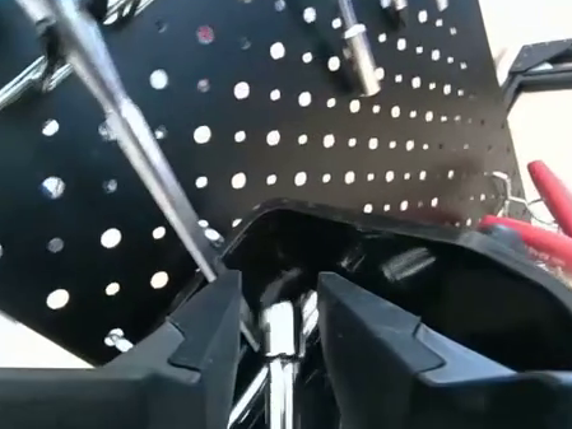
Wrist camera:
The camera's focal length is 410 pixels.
**need to line up on the bin at x=470, y=303, how much each way
In centimeters, please.**
Roughly 5.1 cm to the right and 0.3 cm down.

